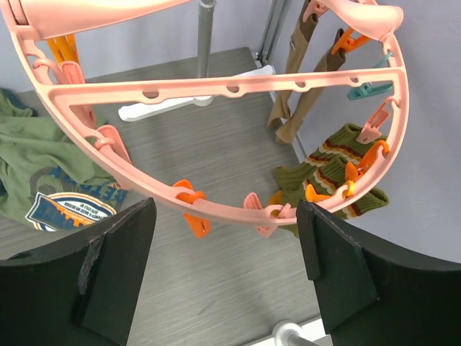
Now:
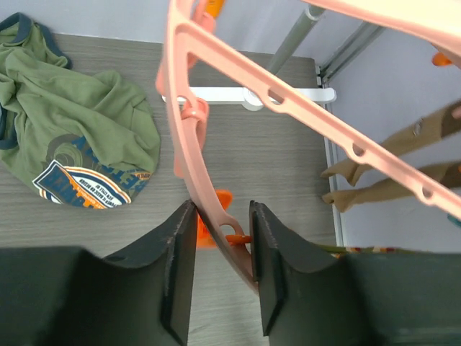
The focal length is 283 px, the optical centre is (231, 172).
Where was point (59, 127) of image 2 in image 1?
[35, 163]
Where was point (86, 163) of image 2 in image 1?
[66, 188]
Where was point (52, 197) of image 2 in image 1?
[46, 226]
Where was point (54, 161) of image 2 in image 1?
[38, 193]
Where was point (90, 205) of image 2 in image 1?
[80, 224]
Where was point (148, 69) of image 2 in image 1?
hidden
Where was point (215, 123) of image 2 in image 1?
[173, 126]
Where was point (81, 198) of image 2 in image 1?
[70, 220]
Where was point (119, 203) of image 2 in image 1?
[105, 215]
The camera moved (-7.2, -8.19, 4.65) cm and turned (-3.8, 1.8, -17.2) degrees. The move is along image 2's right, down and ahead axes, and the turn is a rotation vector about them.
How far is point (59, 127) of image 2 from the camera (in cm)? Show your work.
Match in image 1: (35, 163)
Lens distortion: small
Corrected for the turn = (35, 163) rotated by (3.8, -1.8, 17.2) degrees = (34, 83)
Parallax in y = 83 - 127 = -44 px
Pixels from centre = 83 - 172 = -89 px
Depth = (focal length × move down - pixels from centre × move ahead) / parallax = (283 × (-8.19) - (-89) × 4.65) / (-44) = (-2317.77 - (-413.85)) / (-44) = -1903.92 / (-44) = 43.3 cm
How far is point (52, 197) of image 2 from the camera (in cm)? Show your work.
Match in image 1: (46, 226)
Lens distortion: small
Corrected for the turn = (46, 226) rotated by (3.8, -1.8, 17.2) degrees = (29, 149)
Parallax in y = 149 - 197 = -48 px
Pixels from centre = 149 - 172 = -23 px
Depth = (focal length × move down - pixels from centre × move ahead) / parallax = (283 × (-8.19) - (-23) × 4.65) / (-48) = (-2317.77 - (-106.95)) / (-48) = -2210.82 / (-48) = 46.1 cm
